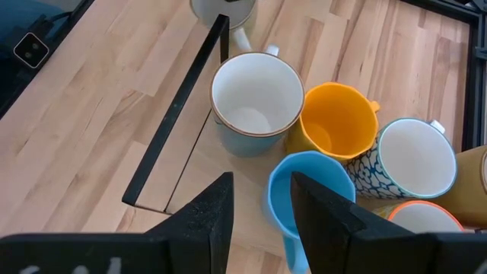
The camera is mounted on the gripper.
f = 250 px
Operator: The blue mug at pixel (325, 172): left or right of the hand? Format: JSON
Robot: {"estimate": "right"}
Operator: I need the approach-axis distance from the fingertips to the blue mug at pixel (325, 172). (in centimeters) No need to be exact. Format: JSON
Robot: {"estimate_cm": 15}
